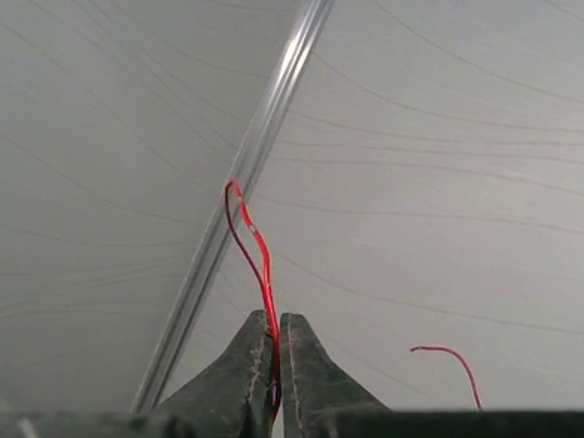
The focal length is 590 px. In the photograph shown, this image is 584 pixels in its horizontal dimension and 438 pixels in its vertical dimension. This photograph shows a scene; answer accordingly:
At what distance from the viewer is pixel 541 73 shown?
687 millimetres

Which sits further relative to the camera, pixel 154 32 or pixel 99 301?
pixel 99 301

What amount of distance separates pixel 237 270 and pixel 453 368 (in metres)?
0.368

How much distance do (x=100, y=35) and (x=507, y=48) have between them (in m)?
0.479

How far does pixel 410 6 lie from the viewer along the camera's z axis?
2.650 feet

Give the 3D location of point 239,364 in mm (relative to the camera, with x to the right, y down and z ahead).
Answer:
(-9, 26, 101)

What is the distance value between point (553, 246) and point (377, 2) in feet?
1.388

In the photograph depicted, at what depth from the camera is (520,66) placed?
2.306 ft

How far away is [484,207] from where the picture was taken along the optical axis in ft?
2.290

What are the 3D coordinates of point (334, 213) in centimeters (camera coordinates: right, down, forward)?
(5.9, -0.6, 82.2)

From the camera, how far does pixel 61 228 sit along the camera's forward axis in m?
0.727

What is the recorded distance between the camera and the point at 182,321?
931 mm

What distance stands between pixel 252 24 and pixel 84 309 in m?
0.459

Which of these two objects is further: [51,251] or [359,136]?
[359,136]

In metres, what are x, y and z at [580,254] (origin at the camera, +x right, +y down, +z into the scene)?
(0.309, 0.038, 0.627)

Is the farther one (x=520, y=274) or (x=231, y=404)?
(x=520, y=274)

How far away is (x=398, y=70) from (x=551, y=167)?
0.249 meters

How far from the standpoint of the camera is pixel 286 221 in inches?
34.23

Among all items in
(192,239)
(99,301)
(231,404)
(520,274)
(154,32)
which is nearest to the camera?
(231,404)

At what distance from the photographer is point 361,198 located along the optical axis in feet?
2.624

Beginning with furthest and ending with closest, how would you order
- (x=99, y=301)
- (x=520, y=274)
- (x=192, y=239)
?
(x=192, y=239) → (x=99, y=301) → (x=520, y=274)

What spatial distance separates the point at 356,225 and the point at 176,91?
298 mm

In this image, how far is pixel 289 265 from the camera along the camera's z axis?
85.1cm
